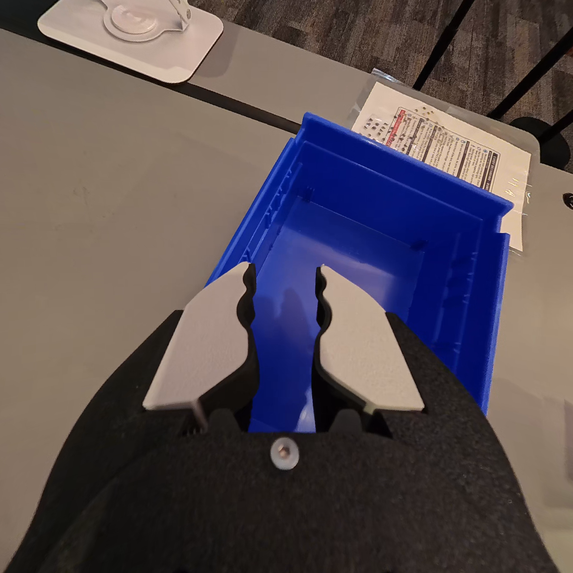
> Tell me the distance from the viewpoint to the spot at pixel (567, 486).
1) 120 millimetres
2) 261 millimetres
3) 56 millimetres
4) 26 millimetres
2)
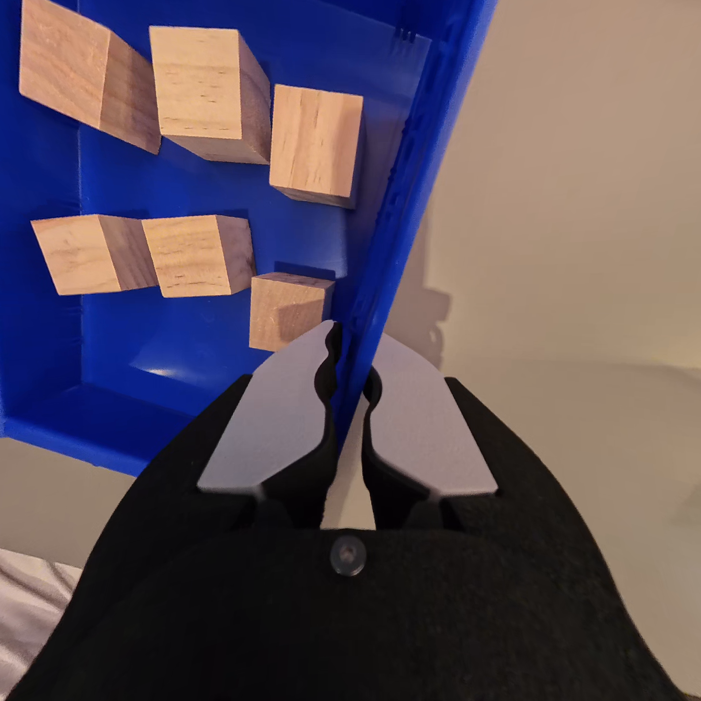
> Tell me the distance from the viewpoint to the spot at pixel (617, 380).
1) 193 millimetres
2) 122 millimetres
1)
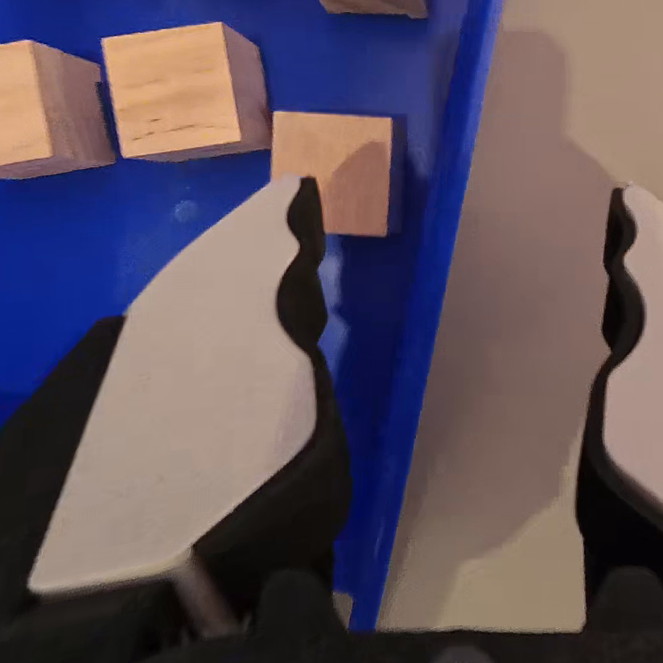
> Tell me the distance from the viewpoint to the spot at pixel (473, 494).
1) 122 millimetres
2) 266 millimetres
2)
